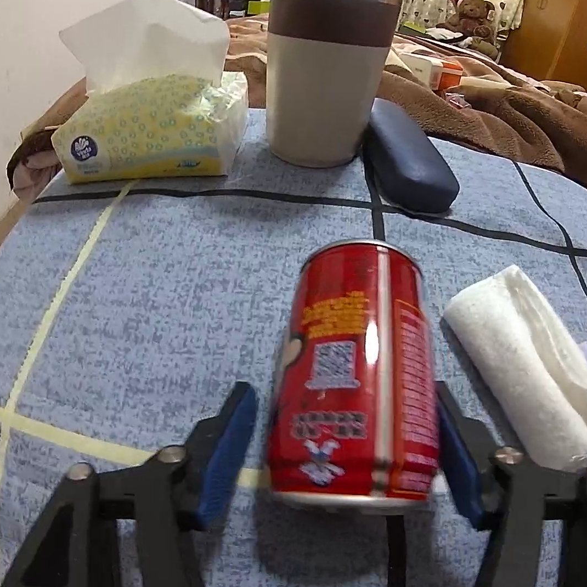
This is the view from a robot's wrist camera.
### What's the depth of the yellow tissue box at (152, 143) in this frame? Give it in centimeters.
17.2 centimeters

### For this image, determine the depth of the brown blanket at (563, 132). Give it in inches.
18.8 inches

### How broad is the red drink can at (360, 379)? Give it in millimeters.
47 millimeters

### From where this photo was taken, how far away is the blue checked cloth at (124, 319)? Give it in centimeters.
13.1 centimeters

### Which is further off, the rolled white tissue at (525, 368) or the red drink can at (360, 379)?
the rolled white tissue

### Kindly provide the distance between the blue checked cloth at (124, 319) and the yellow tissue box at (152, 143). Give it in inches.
4.6 inches

